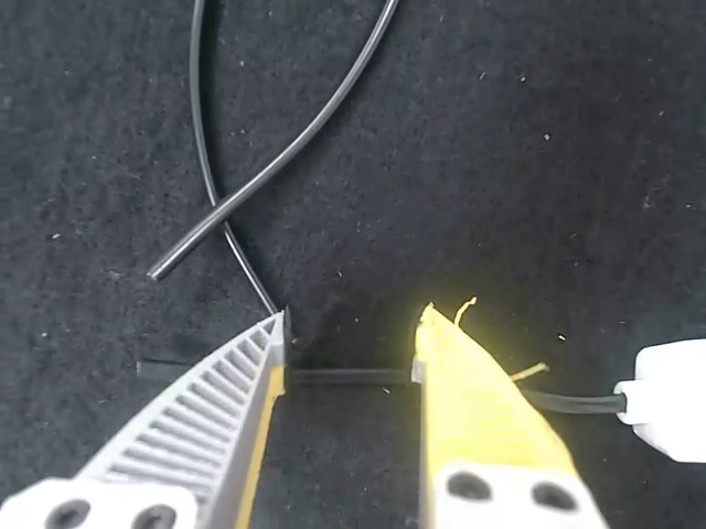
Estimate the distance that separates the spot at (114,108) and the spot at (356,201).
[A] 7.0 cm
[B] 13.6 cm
A
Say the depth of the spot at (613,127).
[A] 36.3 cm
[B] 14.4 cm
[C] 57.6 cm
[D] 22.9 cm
B
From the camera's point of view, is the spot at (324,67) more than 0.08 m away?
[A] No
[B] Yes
B
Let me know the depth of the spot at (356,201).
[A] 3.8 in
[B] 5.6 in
B
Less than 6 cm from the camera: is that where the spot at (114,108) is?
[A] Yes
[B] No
B
